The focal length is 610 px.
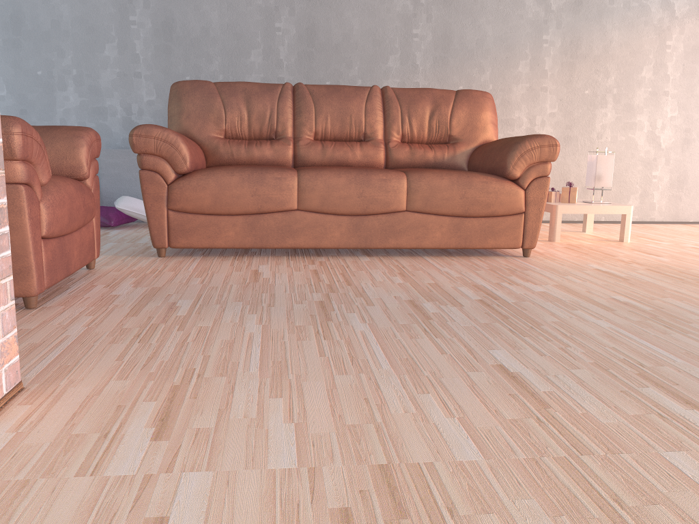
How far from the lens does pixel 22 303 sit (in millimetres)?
2077

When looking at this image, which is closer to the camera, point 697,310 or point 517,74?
point 697,310

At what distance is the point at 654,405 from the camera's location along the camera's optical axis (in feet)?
4.34

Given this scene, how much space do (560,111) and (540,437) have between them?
4.27 m

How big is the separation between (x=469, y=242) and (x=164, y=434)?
232 centimetres

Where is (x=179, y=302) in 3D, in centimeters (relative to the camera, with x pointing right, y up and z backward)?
(-60, -14, -214)

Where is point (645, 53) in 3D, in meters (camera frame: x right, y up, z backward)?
(2.40, 1.69, -4.91)

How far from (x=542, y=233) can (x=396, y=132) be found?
138 centimetres

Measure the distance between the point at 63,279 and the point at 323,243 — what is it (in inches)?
48.1

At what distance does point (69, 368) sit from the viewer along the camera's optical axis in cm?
148

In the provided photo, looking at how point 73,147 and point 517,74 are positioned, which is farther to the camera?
point 517,74

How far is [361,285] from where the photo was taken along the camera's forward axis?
8.14ft

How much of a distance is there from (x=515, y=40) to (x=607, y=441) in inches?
168

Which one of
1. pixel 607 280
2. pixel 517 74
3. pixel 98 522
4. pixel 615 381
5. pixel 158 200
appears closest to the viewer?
pixel 98 522

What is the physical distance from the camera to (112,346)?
164 centimetres

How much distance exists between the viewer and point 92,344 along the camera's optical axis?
166 cm

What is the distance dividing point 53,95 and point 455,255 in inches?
126

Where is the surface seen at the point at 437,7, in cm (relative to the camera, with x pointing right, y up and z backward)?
(68, 196, -465)

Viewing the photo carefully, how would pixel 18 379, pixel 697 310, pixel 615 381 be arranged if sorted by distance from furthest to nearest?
pixel 697 310 > pixel 615 381 > pixel 18 379

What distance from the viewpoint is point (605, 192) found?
508 cm

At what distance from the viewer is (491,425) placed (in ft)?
3.96

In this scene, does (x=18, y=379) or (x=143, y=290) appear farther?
(x=143, y=290)

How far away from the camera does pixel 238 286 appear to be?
2.41 metres
